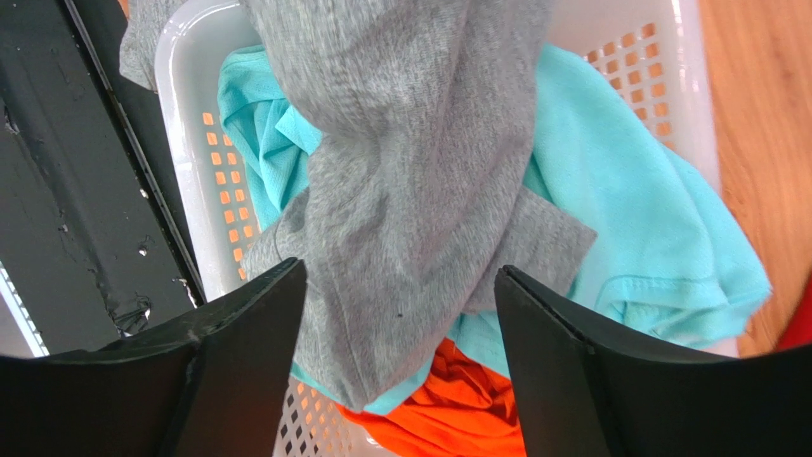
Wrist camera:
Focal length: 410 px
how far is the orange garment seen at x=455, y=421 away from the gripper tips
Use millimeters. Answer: 155 millimetres
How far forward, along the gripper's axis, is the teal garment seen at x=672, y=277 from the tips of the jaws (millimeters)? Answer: 25 millimetres
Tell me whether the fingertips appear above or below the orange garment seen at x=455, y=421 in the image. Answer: above
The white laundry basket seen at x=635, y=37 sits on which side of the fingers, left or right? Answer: right
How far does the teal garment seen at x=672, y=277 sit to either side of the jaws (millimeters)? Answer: right 133 millimetres
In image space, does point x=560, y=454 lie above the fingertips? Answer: no
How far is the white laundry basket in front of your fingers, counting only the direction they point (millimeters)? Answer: 140 millimetres
